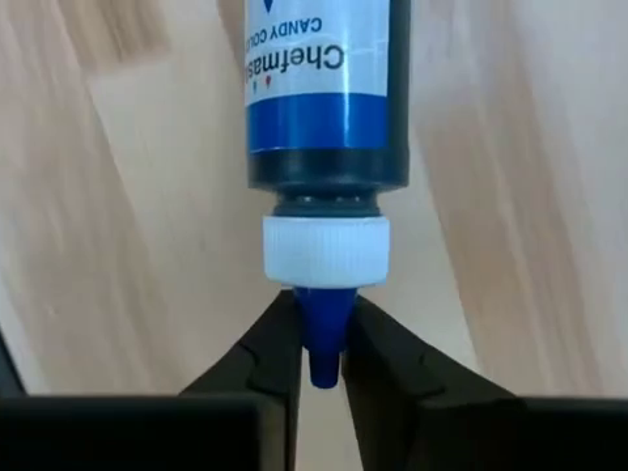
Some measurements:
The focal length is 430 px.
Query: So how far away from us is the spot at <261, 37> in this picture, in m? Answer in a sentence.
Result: Relative to the camera, the spot at <261, 37> sits at a depth of 0.083 m.
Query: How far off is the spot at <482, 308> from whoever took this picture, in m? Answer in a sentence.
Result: The range from the camera to the spot at <482, 308> is 0.136 m.
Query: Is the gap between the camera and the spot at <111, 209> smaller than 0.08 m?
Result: no
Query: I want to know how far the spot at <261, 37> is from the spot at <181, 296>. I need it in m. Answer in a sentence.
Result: Measured in 3D, the distance from the spot at <261, 37> to the spot at <181, 296> is 0.080 m.
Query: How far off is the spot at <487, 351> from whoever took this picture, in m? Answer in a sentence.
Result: The spot at <487, 351> has a depth from the camera of 0.138 m.
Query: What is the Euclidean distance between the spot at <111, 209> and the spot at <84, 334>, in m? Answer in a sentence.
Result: The vector from the spot at <111, 209> to the spot at <84, 334> has a length of 0.041 m.
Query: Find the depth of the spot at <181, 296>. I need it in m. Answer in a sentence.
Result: Seen from the camera, the spot at <181, 296> lies at a depth of 0.129 m.
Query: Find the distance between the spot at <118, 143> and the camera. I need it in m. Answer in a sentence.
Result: From the lens, the spot at <118, 143> is about 0.121 m away.
